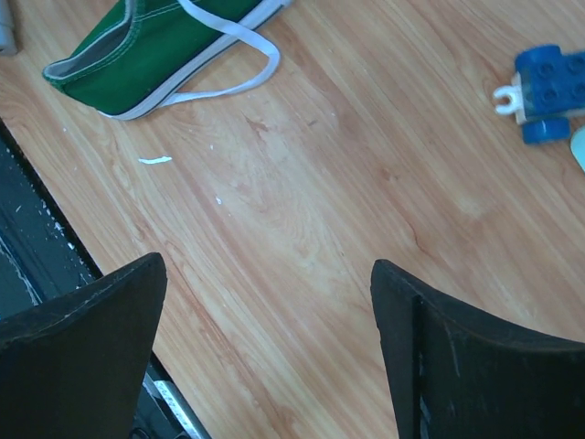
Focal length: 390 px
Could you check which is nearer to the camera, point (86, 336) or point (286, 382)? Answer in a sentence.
Looking at point (86, 336) and point (286, 382), the camera sits closer to point (86, 336).
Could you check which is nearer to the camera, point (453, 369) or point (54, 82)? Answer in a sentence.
Looking at point (453, 369) and point (54, 82), the camera sits closer to point (453, 369).
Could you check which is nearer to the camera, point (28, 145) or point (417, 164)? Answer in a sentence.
Looking at point (28, 145) and point (417, 164), the camera sits closer to point (417, 164).
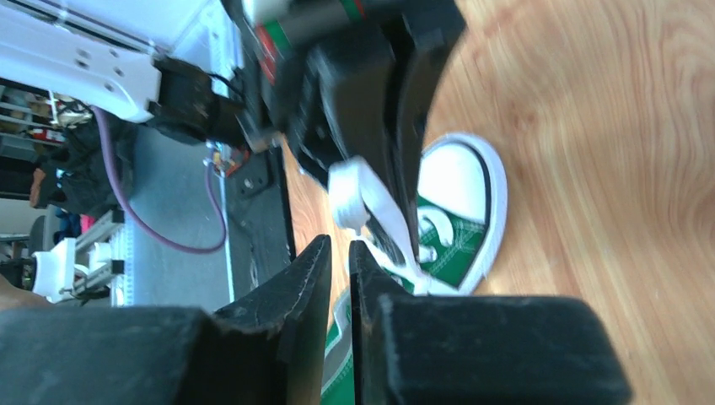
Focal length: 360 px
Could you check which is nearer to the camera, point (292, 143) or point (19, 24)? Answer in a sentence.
Looking at point (292, 143) and point (19, 24), the camera sits closer to point (292, 143).
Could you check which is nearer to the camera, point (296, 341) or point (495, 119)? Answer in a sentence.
Looking at point (296, 341) and point (495, 119), the camera sits closer to point (296, 341).
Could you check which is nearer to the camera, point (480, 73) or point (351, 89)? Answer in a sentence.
Looking at point (480, 73) and point (351, 89), the camera sits closer to point (351, 89).
